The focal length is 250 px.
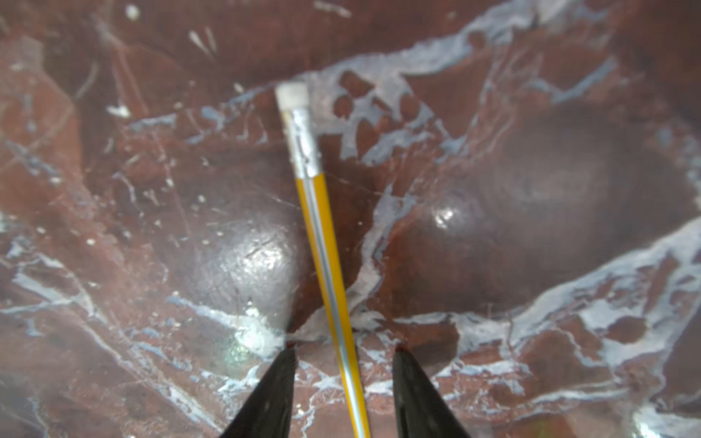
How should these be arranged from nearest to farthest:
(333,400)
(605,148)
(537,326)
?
(605,148) < (537,326) < (333,400)

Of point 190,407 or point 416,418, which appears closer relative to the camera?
point 416,418

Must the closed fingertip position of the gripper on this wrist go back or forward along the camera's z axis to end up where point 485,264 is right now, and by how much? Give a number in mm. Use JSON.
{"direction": "back", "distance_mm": 19}

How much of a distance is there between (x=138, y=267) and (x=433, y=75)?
0.336ft

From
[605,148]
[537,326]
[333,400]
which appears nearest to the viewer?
[605,148]

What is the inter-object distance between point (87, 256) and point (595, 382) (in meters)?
0.190

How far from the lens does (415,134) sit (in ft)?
0.201

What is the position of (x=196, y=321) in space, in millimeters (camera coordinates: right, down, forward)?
(-54, 35, 91)

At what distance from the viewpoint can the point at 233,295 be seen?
0.279ft

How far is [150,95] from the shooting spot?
6.0cm

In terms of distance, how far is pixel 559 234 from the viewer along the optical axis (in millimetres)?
71

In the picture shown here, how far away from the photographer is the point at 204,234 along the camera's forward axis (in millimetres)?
75

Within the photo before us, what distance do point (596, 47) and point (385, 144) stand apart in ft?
0.156

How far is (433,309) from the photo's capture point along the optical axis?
8.4 centimetres

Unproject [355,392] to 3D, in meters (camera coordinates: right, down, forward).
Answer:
(0.005, 0.066, 0.101)

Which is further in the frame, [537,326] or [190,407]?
[190,407]

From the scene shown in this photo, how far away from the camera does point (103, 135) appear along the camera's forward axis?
0.210 feet

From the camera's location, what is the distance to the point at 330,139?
62 millimetres

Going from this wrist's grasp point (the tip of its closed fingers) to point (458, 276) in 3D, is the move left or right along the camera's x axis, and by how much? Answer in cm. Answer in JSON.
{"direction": "right", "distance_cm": 3.6}

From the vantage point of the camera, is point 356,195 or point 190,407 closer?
point 356,195

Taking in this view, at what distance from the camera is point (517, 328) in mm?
87

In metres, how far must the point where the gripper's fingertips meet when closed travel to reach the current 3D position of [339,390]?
0.019

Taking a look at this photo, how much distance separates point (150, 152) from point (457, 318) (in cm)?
10.5

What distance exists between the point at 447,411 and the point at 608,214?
0.067 meters

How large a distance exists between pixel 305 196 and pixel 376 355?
0.066 m

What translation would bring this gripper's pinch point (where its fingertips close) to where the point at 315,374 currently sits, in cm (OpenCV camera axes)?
(-1.2, 0.8, 0.6)

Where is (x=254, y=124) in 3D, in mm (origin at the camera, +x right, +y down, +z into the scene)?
(-22, -22, 62)
